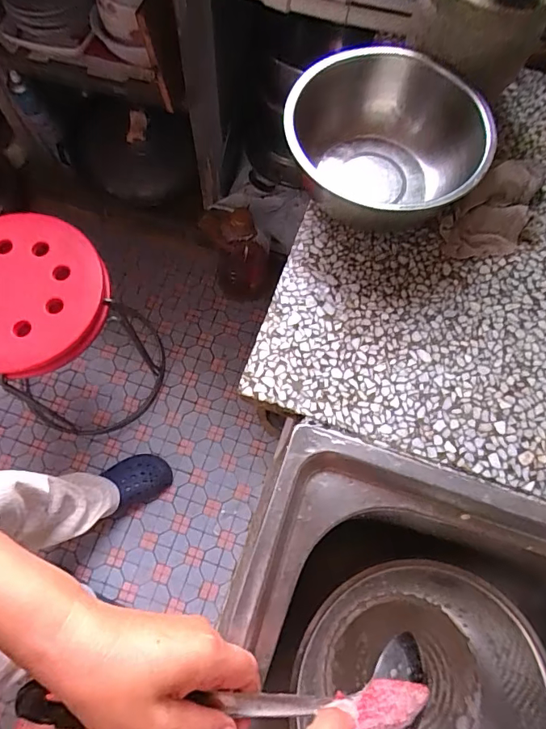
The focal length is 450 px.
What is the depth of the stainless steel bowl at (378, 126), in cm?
43.8
